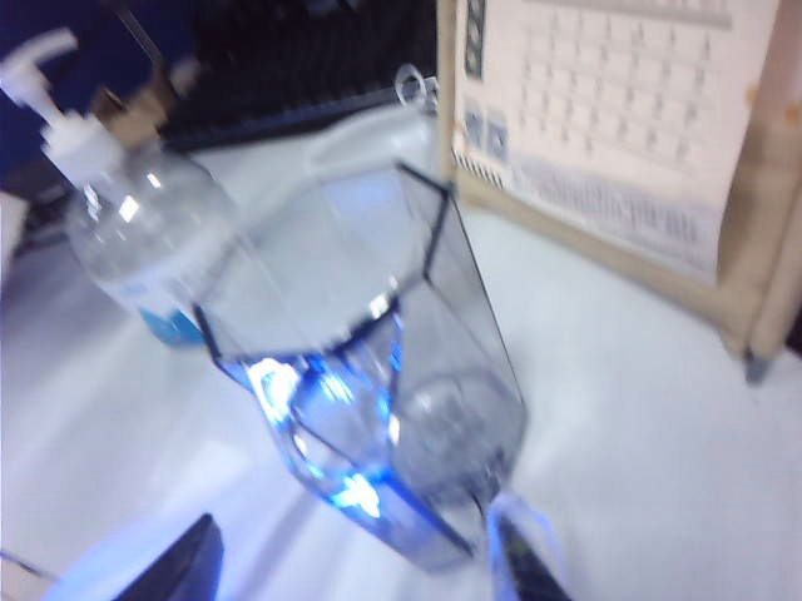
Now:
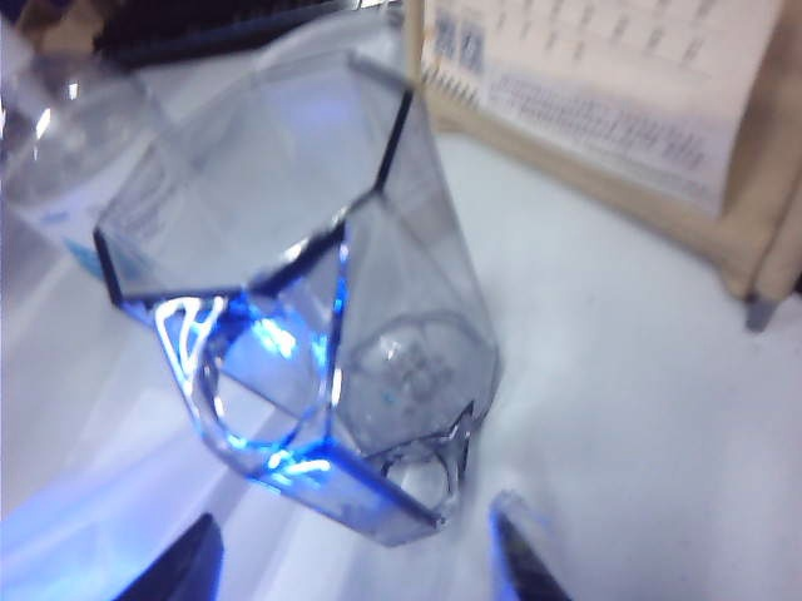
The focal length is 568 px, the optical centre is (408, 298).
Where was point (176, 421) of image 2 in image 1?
[236, 467]
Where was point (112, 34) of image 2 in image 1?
[174, 123]
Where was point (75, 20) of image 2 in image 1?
[142, 110]
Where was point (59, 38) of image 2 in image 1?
[128, 126]
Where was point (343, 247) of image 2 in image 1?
[397, 317]
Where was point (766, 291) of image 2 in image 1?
[759, 348]
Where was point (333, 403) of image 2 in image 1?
[394, 441]
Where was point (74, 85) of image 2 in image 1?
[152, 176]
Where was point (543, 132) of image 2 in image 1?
[560, 210]
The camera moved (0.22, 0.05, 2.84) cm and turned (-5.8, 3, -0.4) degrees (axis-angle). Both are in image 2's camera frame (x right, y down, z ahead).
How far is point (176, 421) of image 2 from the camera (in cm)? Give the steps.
In image 1: (236, 467)
Lens distortion: small
With the camera's turn undone = (236, 467) rotated by (5.8, -3, 0.4) degrees = (207, 407)
Shift in x = 207 - 176 = 31 px
Pixels from centre = 207 - 408 = -201 px
Depth = (focal length * move right - pixels from centre * move ahead) / shift = (568 * 0.22 - (-201) * 2.84) / 31 = (124.96 - (-570.84)) / 31 = 695.8 / 31 = 22.4 cm
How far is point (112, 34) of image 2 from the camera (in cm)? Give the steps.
In image 1: (174, 123)
Lens distortion: small
With the camera's turn undone = (174, 123) rotated by (5.8, -3, 0.4) degrees = (130, 51)
Shift in x = 130 - 112 = 18 px
Pixels from centre = 130 - 408 = -278 px
Depth = (focal length * move right - pixels from centre * move ahead) / shift = (568 * 0.22 - (-278) * 2.84) / 18 = (124.96 - (-789.52)) / 18 = 914.48 / 18 = 50.8 cm
